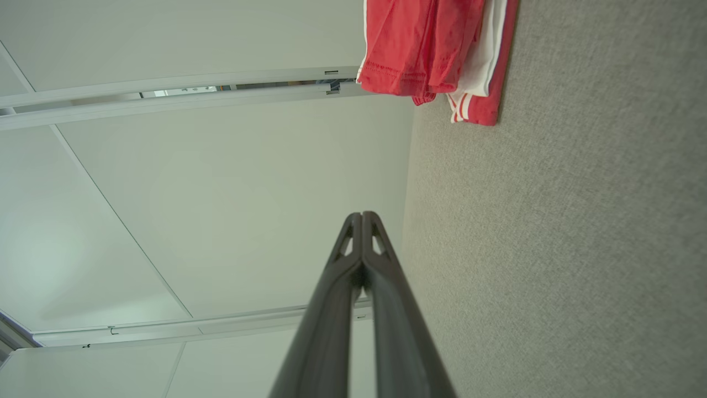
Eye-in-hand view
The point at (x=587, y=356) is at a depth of 150 millimetres.
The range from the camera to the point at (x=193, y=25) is 566 millimetres.
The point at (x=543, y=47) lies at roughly 155 millimetres from the camera.
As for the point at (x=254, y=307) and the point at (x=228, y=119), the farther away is the point at (x=254, y=307).
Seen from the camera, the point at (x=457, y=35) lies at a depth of 177 millimetres.
